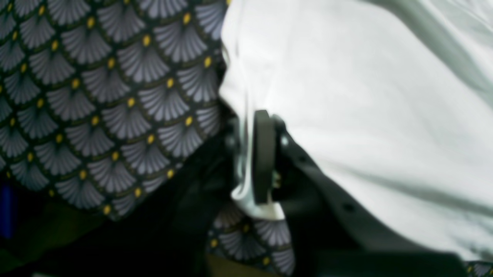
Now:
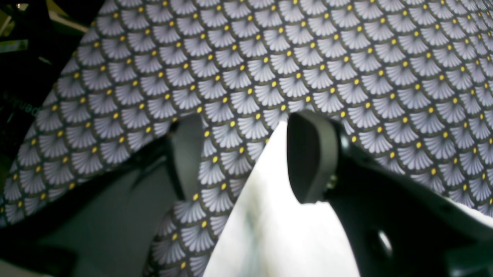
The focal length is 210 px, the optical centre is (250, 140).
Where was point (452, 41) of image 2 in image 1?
out of view
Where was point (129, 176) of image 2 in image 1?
on the gripper
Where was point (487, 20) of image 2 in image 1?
out of view
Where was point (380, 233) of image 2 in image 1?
on the gripper
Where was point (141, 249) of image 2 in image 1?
on the gripper
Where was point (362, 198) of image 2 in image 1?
on the gripper
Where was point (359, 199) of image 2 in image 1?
on the gripper
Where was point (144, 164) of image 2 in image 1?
on the gripper
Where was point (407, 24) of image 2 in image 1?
out of view
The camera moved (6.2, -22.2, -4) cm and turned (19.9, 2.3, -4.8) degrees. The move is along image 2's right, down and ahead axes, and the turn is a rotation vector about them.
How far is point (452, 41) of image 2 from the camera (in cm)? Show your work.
In image 1: out of view, so can't triangulate
Depth ≈ 23.5 cm
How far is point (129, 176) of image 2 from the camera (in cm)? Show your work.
In image 1: it moves with the camera, so can't triangulate
Depth ≈ 6.6 cm
